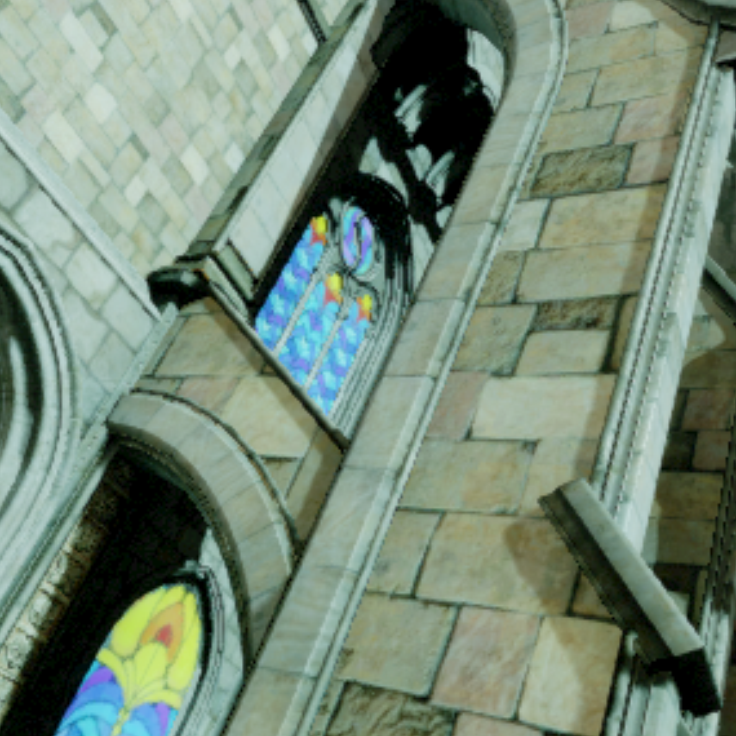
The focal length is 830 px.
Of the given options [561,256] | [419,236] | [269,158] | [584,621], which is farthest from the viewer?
[419,236]

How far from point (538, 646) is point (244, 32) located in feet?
29.2

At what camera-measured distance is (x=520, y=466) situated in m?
5.72

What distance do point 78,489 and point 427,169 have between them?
8.63 metres

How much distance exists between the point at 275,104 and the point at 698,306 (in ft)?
21.0

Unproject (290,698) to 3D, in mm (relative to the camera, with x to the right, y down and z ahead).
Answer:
(-499, 2154, 5119)

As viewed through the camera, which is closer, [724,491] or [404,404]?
[404,404]

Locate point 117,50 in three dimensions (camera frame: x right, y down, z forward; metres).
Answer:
(-2.61, -3.24, 9.31)

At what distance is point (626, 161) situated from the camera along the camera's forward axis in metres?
7.55

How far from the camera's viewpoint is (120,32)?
9.35 meters

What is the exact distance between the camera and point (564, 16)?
966 centimetres

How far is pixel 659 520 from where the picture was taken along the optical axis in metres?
9.66

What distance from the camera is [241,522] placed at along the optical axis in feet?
21.4

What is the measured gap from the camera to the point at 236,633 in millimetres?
10408

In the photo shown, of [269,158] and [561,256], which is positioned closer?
[561,256]

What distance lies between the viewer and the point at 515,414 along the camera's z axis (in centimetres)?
607

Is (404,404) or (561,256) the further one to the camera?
(561,256)

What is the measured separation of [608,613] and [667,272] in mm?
2976

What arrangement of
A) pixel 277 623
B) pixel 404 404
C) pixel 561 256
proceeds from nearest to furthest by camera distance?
1. pixel 277 623
2. pixel 404 404
3. pixel 561 256

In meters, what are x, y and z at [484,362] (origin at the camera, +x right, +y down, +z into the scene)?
(0.93, 0.00, 6.58)

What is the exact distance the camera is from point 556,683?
4.52m

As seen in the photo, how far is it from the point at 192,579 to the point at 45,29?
605 cm

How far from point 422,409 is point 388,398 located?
32cm
